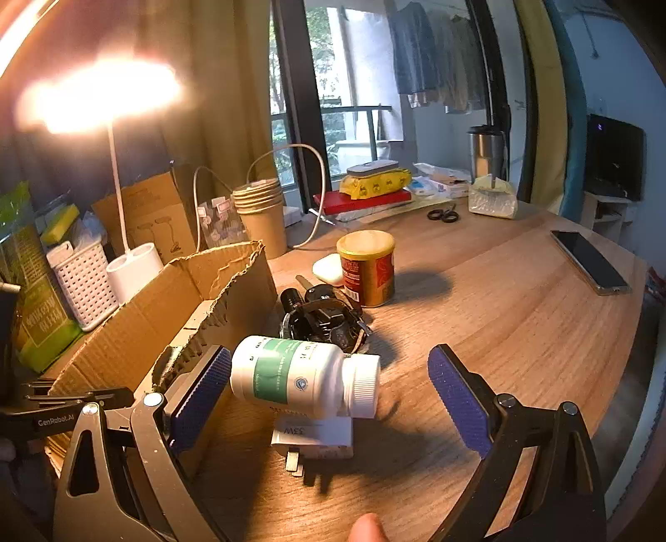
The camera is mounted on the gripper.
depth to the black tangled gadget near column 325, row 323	21.7 cm.
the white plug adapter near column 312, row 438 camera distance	12.0 cm.
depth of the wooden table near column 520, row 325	18.8 cm.
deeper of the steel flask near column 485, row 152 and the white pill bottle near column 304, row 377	The steel flask.
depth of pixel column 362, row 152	228.2 cm.
